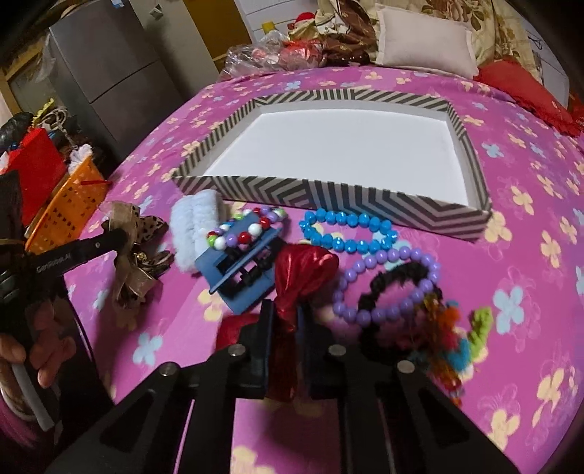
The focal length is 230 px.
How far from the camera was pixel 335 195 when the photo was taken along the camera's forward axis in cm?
16.3

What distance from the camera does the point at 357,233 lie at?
0.171 m

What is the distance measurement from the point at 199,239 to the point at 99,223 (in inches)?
15.00

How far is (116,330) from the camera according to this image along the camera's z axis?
0.189 m

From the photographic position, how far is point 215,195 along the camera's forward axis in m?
0.204

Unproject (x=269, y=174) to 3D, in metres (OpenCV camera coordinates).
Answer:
(-0.014, -0.086, 0.245)

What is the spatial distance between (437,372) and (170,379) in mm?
132

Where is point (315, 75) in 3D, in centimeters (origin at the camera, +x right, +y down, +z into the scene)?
(9.4, -48.6, 47.9)

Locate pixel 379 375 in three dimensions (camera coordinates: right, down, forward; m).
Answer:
(0.035, 0.045, 0.065)

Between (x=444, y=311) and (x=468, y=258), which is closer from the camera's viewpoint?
(x=444, y=311)

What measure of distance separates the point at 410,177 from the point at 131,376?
33.6 centimetres

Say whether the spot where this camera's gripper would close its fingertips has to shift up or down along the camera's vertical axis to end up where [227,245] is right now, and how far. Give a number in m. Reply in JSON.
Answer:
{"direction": "up", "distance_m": 0.039}

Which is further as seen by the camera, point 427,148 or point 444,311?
point 427,148

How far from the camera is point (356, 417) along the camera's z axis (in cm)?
4.5

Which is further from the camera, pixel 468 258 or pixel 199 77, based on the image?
pixel 199 77

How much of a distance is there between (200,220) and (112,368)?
0.625ft

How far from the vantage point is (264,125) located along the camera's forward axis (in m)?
0.326

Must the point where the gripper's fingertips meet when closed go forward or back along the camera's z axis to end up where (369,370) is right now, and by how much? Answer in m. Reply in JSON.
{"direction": "back", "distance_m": 0.064}

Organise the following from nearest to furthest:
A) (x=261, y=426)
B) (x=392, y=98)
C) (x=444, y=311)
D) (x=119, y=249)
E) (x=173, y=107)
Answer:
(x=444, y=311), (x=261, y=426), (x=119, y=249), (x=392, y=98), (x=173, y=107)

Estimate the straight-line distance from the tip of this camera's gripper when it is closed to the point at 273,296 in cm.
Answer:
3.3

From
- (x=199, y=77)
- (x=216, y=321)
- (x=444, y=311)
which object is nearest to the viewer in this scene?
(x=444, y=311)

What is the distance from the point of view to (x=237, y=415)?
0.390 feet

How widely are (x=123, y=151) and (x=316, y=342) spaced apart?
1375mm

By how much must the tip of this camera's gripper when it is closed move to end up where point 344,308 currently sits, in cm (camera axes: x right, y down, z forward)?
(3.9, 0.1, 0.6)

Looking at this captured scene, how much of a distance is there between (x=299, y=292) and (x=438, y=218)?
0.115 metres

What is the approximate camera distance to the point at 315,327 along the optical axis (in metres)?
0.096

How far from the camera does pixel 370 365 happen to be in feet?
0.230
